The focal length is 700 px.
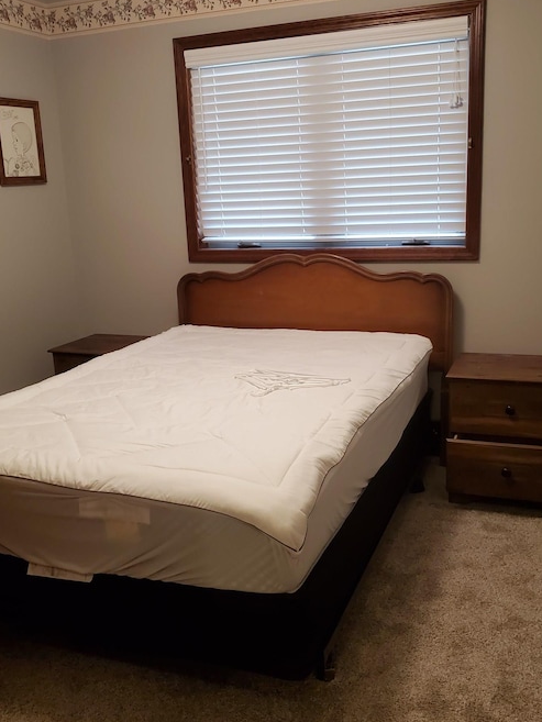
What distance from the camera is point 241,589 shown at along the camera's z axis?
171cm

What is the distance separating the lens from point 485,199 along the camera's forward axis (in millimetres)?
3188

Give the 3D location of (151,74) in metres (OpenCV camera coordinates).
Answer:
(-0.63, -1.51, 3.67)

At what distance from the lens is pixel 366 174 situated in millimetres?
3407

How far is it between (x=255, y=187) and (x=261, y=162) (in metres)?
0.13

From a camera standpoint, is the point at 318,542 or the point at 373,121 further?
the point at 373,121

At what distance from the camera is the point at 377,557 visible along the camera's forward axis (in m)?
2.57

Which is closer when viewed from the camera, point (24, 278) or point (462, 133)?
point (462, 133)

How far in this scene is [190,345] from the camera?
10.8 ft

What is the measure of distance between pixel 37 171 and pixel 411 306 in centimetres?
213

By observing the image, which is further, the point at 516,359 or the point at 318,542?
the point at 516,359

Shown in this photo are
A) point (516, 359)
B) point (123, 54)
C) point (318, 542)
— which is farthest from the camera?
point (123, 54)

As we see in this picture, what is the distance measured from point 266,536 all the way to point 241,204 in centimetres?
241

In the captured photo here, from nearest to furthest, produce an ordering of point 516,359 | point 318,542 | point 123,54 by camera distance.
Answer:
point 318,542
point 516,359
point 123,54

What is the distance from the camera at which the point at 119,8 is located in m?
3.63

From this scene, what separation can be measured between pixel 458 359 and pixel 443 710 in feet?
5.48

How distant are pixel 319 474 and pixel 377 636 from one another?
0.64 m

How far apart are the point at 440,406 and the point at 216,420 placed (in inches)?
60.6

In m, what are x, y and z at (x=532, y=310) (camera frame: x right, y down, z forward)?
(1.19, -0.23, 3.21)

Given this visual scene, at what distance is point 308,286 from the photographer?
3.55 meters

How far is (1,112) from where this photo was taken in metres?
3.53

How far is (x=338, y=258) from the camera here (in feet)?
11.4

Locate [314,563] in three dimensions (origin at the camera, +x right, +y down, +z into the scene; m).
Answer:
(0.11, 0.51, 1.78)
